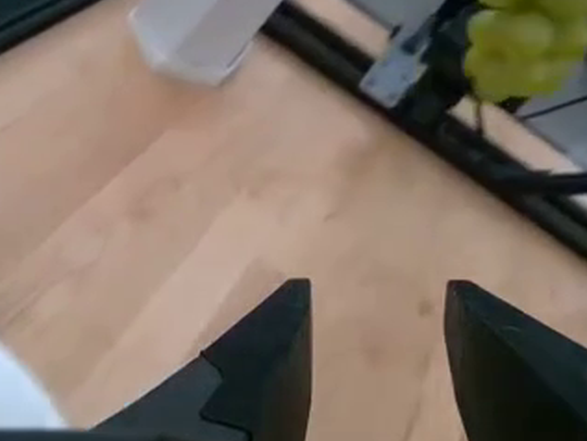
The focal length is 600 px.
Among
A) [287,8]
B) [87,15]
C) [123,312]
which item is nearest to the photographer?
[123,312]

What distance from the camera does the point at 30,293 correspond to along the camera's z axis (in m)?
0.45

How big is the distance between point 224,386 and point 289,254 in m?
0.49

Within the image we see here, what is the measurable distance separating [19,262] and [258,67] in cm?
35.6

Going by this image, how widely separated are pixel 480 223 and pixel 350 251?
0.639 ft

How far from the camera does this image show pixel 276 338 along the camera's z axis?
8.1 cm

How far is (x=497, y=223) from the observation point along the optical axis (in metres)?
0.71

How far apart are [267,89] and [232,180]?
149mm

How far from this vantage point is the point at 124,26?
0.65 meters

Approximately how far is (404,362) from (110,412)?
25.7 centimetres

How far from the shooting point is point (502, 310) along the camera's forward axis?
88mm

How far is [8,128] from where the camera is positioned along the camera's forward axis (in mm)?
517

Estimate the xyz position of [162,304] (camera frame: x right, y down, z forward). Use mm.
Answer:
(-104, 67, 483)

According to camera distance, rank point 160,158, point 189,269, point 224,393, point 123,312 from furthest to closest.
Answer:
1. point 160,158
2. point 189,269
3. point 123,312
4. point 224,393

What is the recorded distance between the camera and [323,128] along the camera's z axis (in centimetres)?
68.1

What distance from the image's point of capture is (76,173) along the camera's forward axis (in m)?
0.52

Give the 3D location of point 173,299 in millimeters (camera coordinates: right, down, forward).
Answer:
(-97, 63, 490)

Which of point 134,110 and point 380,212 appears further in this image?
point 380,212

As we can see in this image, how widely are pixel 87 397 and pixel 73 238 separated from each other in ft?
0.42

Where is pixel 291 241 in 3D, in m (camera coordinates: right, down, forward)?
(-0.001, 0.020, 0.571)

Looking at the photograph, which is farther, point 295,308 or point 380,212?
point 380,212

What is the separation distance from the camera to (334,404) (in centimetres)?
49.1

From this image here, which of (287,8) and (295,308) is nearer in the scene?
(295,308)
